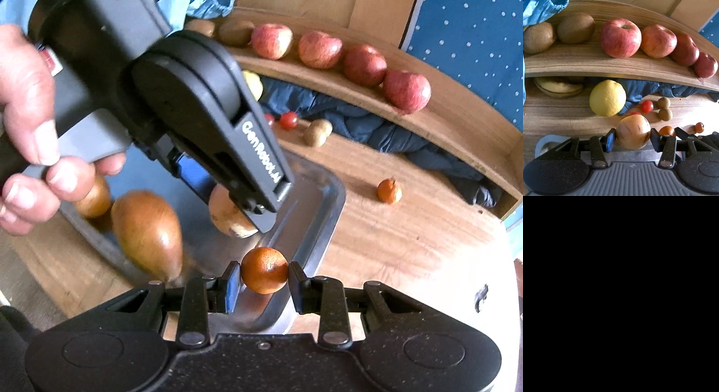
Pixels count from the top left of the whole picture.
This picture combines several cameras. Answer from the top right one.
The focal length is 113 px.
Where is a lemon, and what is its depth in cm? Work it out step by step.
Pixel: (607, 100)
Opposite edges: (598, 115), (616, 82)
Span in pixels = √((616 - 598)² + (115 - 82)²) = 38 px
Physical span ≈ 5.7 cm
Depth = focal length × physical span / span in pixels = 113 × 5.7 / 38 = 16.9 cm
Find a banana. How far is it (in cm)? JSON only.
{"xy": [558, 88], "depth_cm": 15.5}
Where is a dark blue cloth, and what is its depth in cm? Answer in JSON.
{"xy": [647, 89], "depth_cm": 20.6}
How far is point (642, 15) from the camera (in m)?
0.157
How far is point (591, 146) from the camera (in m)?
0.079
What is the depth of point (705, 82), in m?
0.241
